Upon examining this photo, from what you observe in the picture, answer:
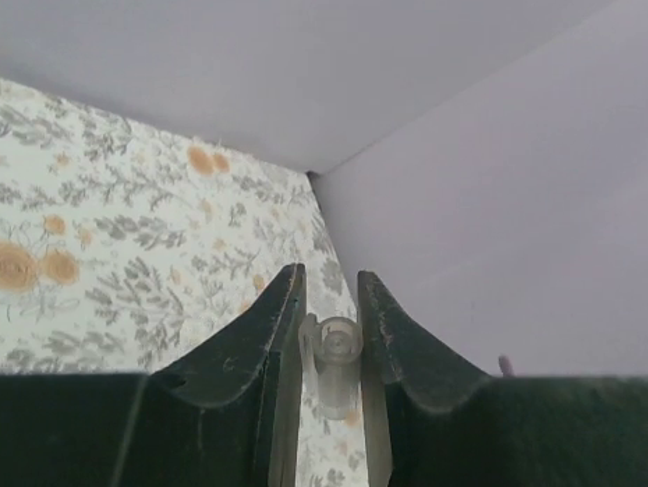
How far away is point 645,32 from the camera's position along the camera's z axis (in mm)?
678

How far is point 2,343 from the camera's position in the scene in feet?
1.236

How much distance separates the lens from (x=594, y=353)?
690 millimetres

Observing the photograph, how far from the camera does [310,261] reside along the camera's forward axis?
2.527 feet

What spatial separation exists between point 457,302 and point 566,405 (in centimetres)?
78.0

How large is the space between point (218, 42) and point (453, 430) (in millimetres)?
550

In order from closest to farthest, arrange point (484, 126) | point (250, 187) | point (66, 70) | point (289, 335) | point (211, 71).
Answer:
point (289, 335)
point (66, 70)
point (211, 71)
point (250, 187)
point (484, 126)

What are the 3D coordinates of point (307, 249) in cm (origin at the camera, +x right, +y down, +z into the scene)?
(-2.3, 0.7, 77.7)

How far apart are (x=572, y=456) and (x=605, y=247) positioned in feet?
2.448

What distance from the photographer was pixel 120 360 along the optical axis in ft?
1.468

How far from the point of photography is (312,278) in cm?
75.4

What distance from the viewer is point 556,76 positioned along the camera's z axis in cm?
73.6

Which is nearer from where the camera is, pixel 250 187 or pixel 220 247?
pixel 220 247

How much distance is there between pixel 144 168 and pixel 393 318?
0.517 metres

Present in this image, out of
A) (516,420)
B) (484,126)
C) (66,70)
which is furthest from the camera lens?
(484,126)

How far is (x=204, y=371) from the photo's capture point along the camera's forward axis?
8.0 centimetres

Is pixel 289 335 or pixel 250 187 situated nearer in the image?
pixel 289 335

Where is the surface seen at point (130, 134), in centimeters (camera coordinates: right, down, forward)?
(-20.5, -11.5, 57.6)

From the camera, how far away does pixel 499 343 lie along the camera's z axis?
75.3cm

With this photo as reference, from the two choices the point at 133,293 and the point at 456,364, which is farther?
the point at 133,293

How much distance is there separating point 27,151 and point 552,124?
0.635 m

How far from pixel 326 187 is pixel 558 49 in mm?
411

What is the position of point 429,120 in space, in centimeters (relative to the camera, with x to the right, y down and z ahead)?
(16.4, -19.0, 83.5)
